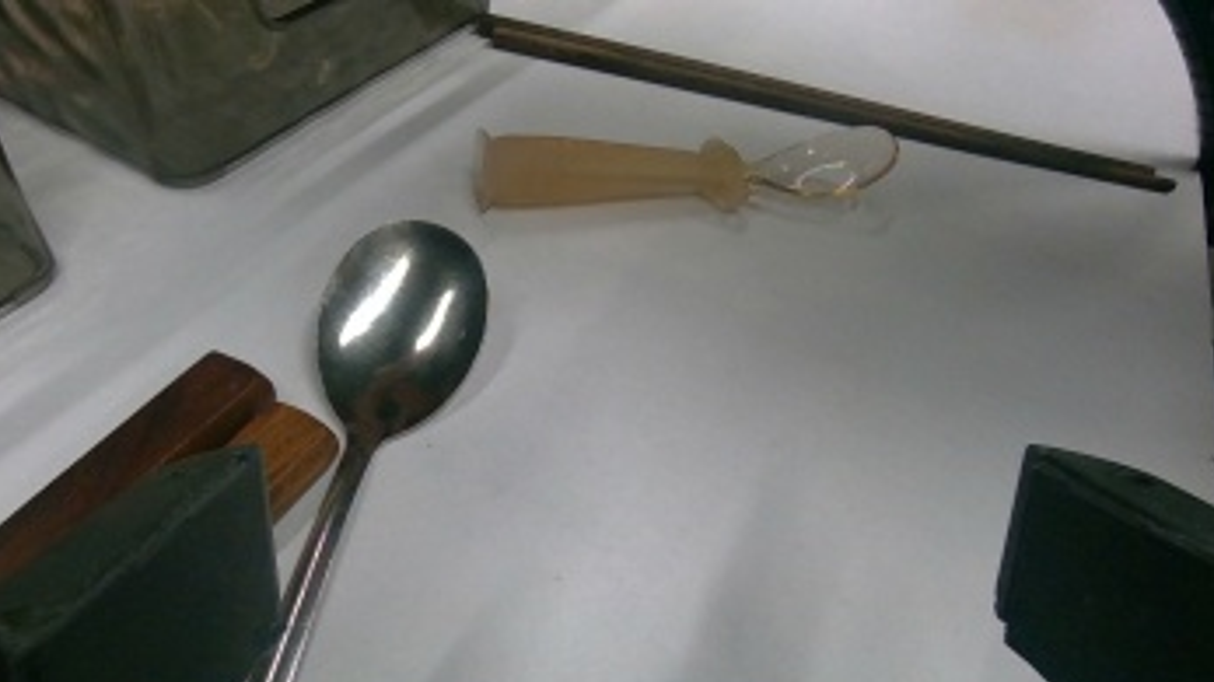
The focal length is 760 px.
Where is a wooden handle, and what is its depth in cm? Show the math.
Position in the image: (537, 169)
Opposite edges: (477, 173), (743, 173)
Apparent size = 743 - 477 = 266 px
True size ≈ 7.9 cm
Depth = focal length * true size / apparent size = 760 * 7.9 / 266 = 22.6 cm
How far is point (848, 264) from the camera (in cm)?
22.0
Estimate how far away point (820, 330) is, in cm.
20.1
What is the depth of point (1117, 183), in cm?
27.2
